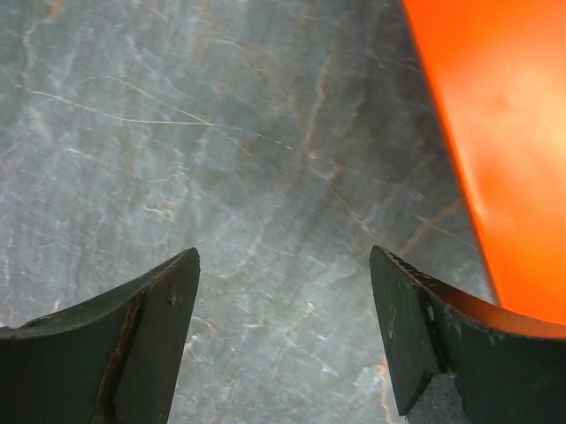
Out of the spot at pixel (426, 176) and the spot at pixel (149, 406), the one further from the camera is the spot at pixel (426, 176).
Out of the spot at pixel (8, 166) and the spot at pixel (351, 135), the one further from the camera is the spot at pixel (8, 166).
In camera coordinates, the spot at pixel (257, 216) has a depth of two hundred twenty-three millimetres.
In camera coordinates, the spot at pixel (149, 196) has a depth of two hundred thirty-six millimetres.
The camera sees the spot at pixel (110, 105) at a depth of two hundred twenty-one millimetres.
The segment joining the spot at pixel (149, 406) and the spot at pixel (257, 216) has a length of one hundred thirty-nine millimetres.
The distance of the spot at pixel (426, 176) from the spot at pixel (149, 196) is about one hundred seventy-seven millimetres.
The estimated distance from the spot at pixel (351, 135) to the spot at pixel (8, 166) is two hundred forty-nine millimetres.
